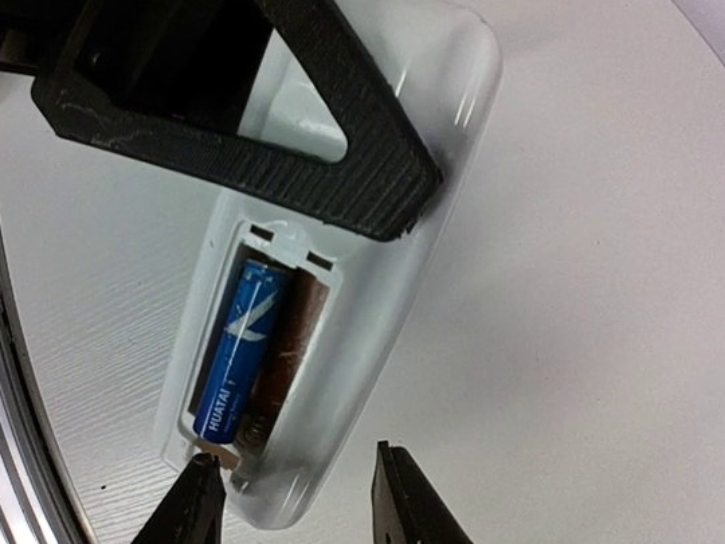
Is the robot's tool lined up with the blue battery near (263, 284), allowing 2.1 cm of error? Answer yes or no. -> No.
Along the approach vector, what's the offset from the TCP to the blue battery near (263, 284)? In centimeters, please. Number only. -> 1.8
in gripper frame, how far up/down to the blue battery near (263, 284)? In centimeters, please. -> 3.9 up
